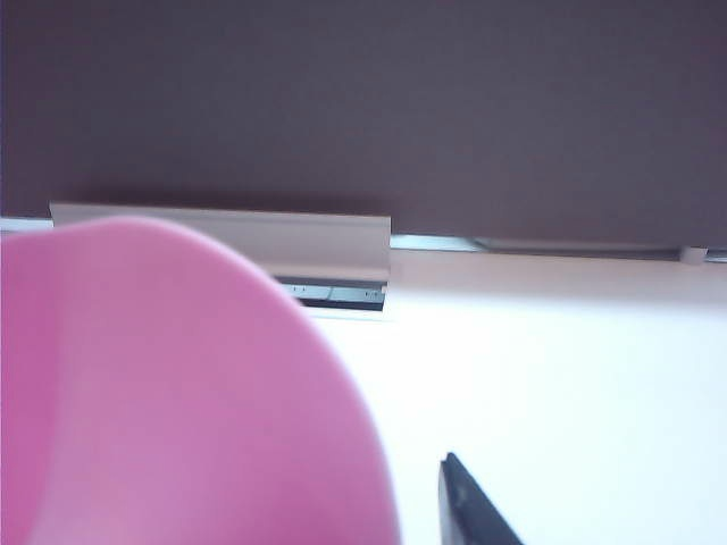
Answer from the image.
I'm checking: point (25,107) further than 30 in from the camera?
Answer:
No
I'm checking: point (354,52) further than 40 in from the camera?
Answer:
No
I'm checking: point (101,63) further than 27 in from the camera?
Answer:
No
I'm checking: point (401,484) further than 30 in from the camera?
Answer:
No
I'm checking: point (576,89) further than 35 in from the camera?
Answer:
No
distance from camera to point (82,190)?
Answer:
56.4 cm
